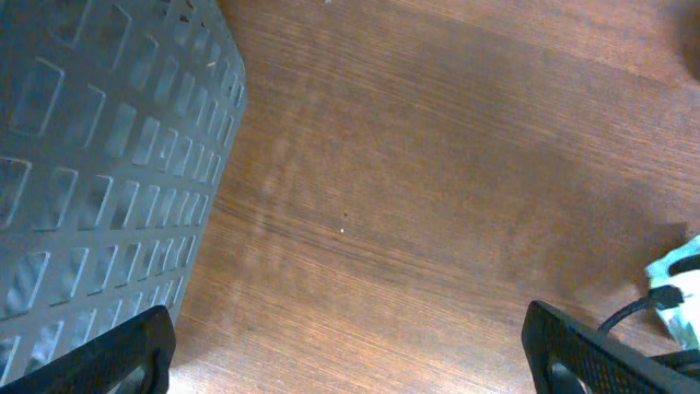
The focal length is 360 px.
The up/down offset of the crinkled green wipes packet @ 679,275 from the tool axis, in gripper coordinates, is 8 centimeters down.
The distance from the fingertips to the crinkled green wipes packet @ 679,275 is 27 centimeters.
